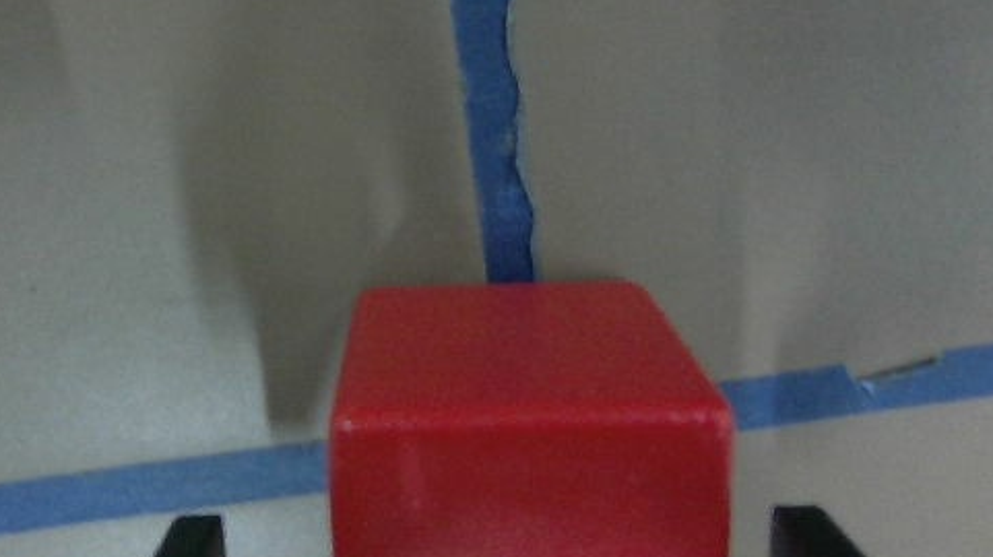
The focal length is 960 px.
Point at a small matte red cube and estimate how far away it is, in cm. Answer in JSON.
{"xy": [525, 463], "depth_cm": 11.5}
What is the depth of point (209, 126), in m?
0.154
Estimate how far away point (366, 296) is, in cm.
15.8
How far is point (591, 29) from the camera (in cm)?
15.1
